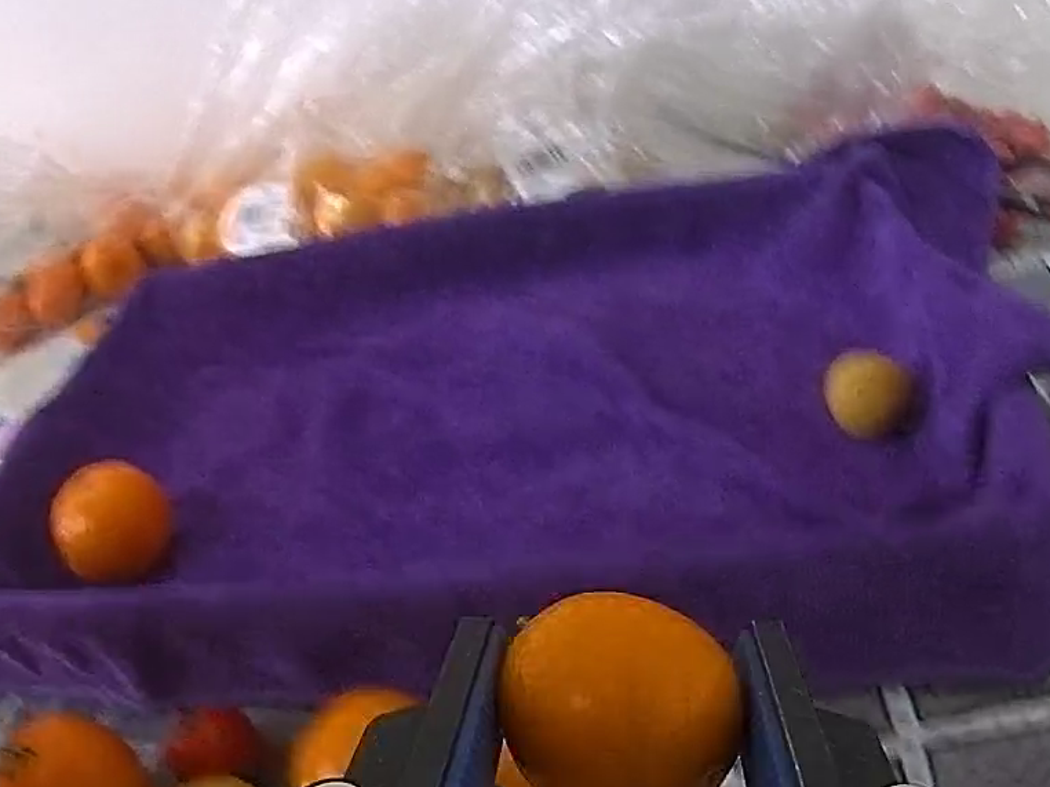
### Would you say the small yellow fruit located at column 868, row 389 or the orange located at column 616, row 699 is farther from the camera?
the small yellow fruit

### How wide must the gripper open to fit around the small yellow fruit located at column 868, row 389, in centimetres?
2.7cm

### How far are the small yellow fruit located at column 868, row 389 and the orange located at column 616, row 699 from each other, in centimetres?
16.3cm

